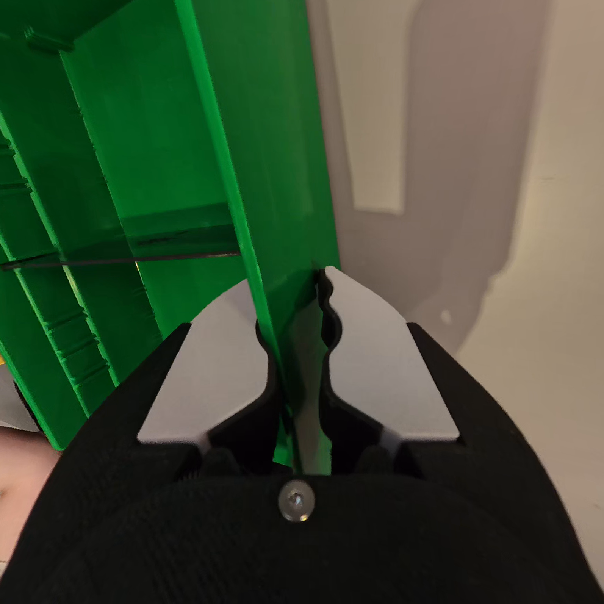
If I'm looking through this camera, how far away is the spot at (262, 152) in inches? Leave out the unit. 4
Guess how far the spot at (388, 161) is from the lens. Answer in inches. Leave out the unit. 6
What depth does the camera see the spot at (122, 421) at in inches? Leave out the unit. 3
